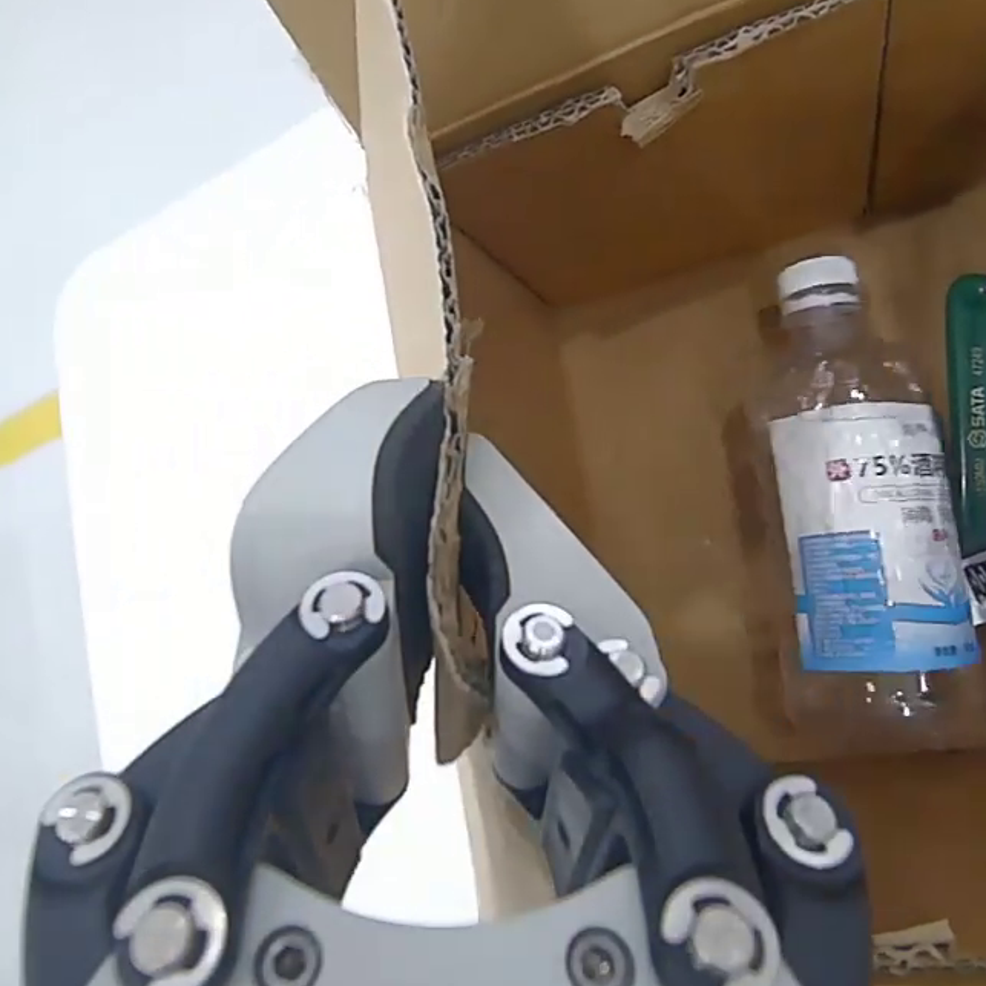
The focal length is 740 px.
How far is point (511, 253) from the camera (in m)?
0.307
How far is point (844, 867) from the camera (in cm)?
6.8
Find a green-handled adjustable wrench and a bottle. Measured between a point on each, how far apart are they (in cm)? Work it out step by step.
Green-handled adjustable wrench: at (979, 313), depth ≈ 28.5 cm
Bottle: at (850, 420), depth ≈ 26.3 cm
Gap across the image ≈ 7.9 cm
Depth gap = 28.5 − 26.3 = 2.2 cm
Distance = √(gap across the image² + depth gap²) = √(7.9² + 2.2²) = 8.2 cm
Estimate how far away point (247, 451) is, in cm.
46.2
